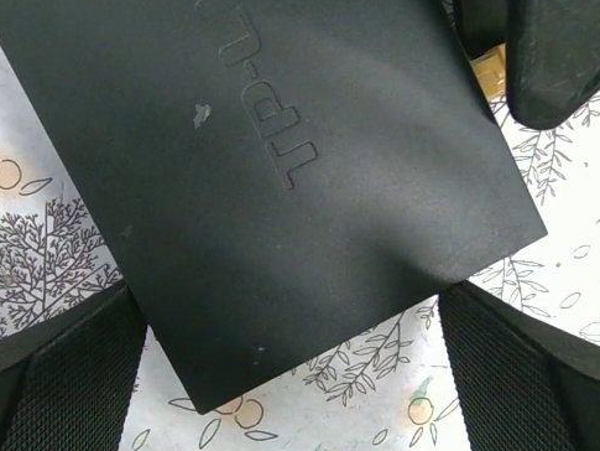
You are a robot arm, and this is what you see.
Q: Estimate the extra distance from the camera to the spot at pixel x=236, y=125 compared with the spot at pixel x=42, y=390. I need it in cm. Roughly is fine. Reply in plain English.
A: 4 cm farther.
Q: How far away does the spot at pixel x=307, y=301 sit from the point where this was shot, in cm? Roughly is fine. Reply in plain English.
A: It's about 13 cm away.
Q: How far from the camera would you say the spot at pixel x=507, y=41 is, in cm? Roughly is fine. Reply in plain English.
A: Around 11 cm.
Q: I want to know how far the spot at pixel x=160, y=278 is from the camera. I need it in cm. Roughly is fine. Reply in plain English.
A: The spot at pixel x=160, y=278 sits about 13 cm away.
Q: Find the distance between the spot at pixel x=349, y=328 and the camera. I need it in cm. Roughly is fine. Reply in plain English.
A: Around 13 cm.
